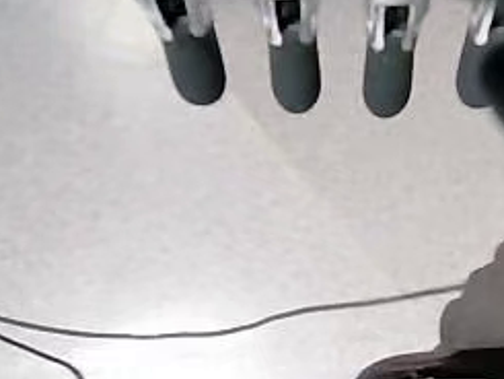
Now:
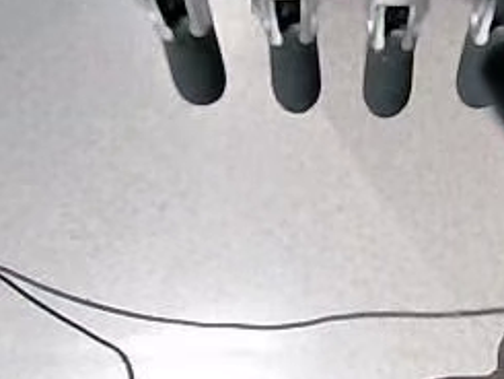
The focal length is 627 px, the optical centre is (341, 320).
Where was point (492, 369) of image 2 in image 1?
[435, 344]
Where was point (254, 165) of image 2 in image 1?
[182, 168]
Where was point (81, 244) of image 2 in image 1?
[13, 262]
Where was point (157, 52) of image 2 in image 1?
[73, 63]
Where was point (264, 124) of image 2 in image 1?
[188, 126]
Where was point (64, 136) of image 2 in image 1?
out of view
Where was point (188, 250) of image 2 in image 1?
[124, 258]
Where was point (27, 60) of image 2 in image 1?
out of view
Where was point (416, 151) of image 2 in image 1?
[341, 141]
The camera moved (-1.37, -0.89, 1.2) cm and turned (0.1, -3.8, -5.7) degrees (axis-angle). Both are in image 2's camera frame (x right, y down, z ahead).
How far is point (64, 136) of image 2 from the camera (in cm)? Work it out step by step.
Match in image 1: out of view, so can't triangulate
Estimated depth ≈ 63.9 cm
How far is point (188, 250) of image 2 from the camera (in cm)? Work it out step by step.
Match in image 1: (124, 258)
Lens distortion: small
Without the rotation = (124, 258) rotated by (-0.1, 3.8, 5.7) degrees = (177, 242)
Parallax in x = 177 - 188 = -11 px
Pixels from centre = 177 - 341 = -164 px
Depth = (focal length × move right - pixels from centre × move ahead) / parallax = (627 × (-1.37) - (-164) × 1.2) / (-11) = (-858.99 - (-196.8)) / (-11) = -662.19 / (-11) = 60.2 cm
